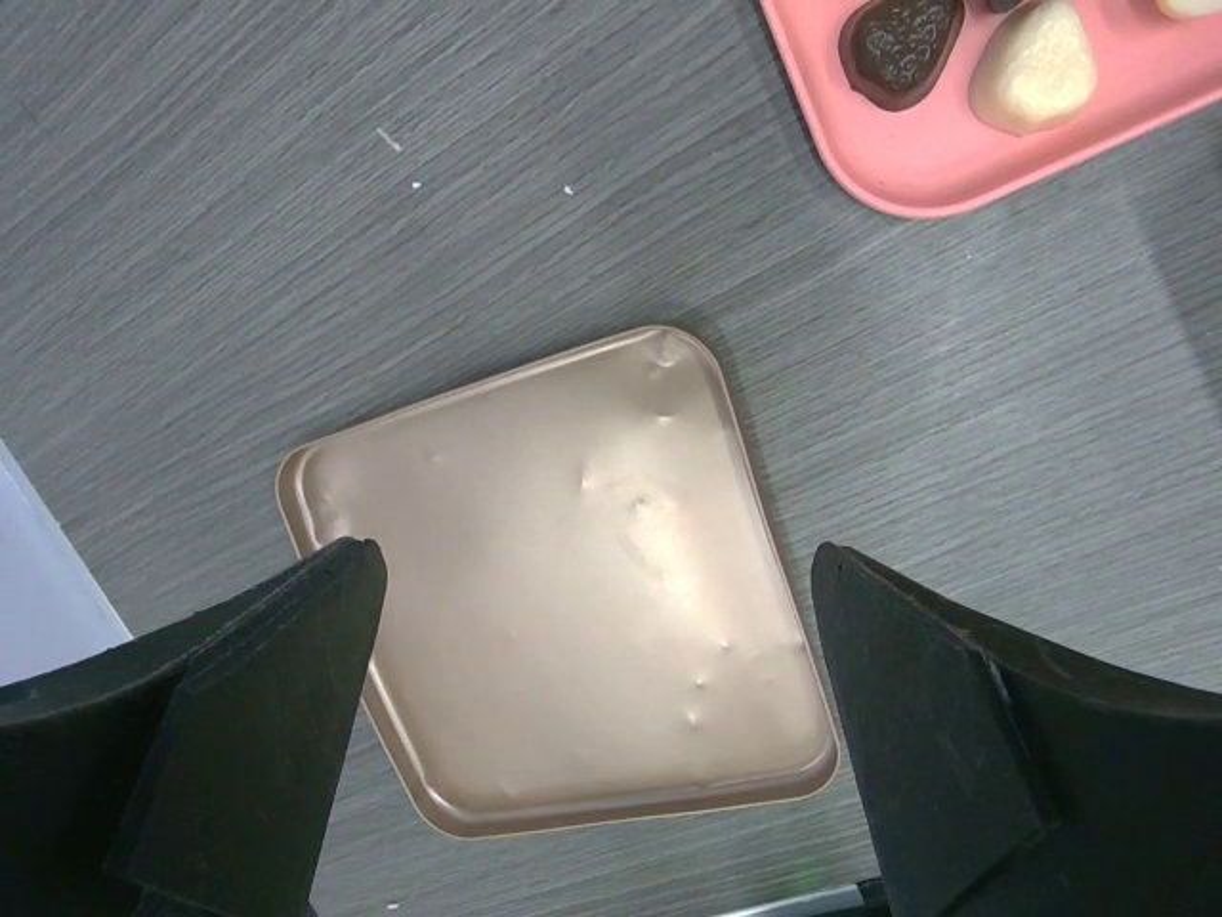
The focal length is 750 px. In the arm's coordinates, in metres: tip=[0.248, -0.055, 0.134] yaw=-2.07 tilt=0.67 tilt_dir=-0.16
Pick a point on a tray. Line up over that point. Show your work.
Tray: at (592, 654)
Going straight down, the gripper lands at: (686, 432)
Gap right in the image ≈ -0.035 m
Gap up in the image ≈ -0.092 m
Image right, in the arm's axes = (cos(yaw), sin(yaw)) = (cos(-2.07), sin(-2.07)) = (-0.479, -0.878)
Image up, in the arm's axes = (-sin(yaw), cos(yaw)) = (0.878, -0.479)
Move = gap right × image right + gap up × image up = -0.035 × (-0.479, -0.878) + (-0.092) × (0.878, -0.479) = (-0.064, 0.075) m
Goal = tip + move = (0.248, -0.055) + (-0.064, 0.075) = (0.184, 0.020) m
Distance to move = √((-0.064)² + 0.075²) = 0.099 m
Lined up already (within 0.02 m)? 0.099 ≥ 0.02, so no
